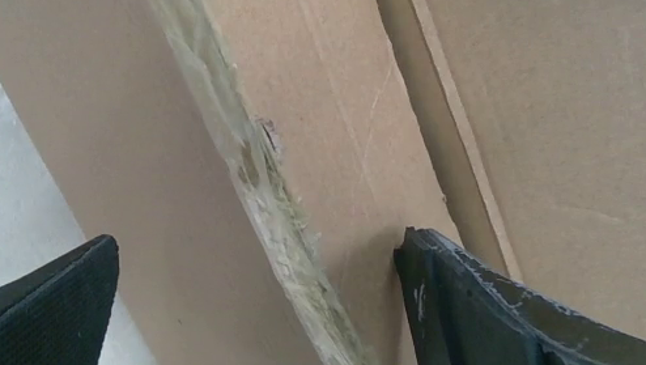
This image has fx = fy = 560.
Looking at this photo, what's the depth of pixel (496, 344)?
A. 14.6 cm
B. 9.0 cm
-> B.
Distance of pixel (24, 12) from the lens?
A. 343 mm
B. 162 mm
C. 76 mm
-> B.
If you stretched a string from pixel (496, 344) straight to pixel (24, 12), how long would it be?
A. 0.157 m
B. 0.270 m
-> A.
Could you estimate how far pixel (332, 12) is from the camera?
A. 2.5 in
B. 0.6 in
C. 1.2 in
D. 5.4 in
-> D.
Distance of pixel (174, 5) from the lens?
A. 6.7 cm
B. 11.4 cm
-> B.
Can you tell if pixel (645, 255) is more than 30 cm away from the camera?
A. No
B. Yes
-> A.
